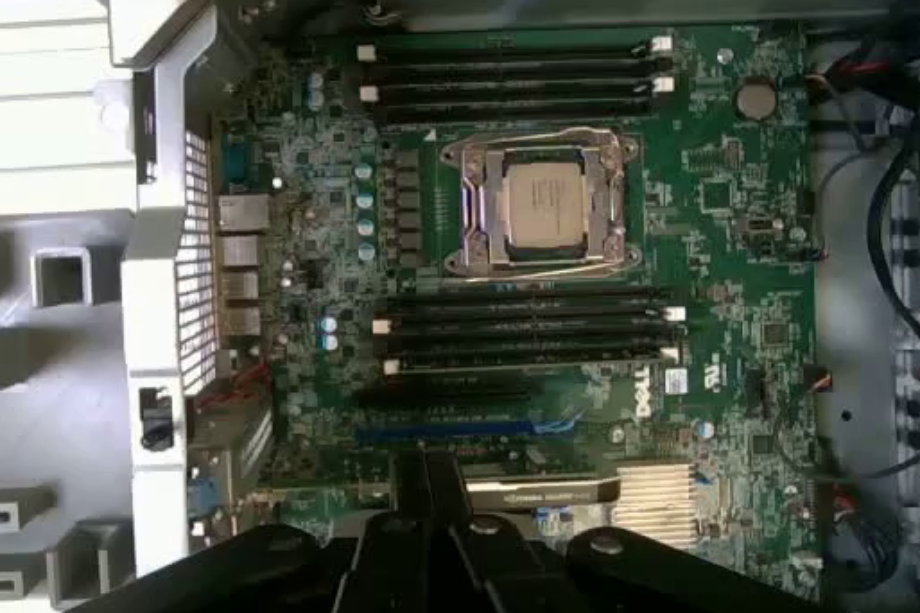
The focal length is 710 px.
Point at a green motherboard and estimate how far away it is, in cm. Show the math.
Pixel: (363, 239)
Edge pixels: (260, 310), (813, 310)
Size in the image = 813 - 260 = 553 px
True size ~ 28.6 cm
Depth = focal length * true size / size in the image = 710 * 28.6 / 553 = 36.7 cm
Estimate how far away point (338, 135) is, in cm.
36.4
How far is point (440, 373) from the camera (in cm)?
36.5
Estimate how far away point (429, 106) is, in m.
0.36
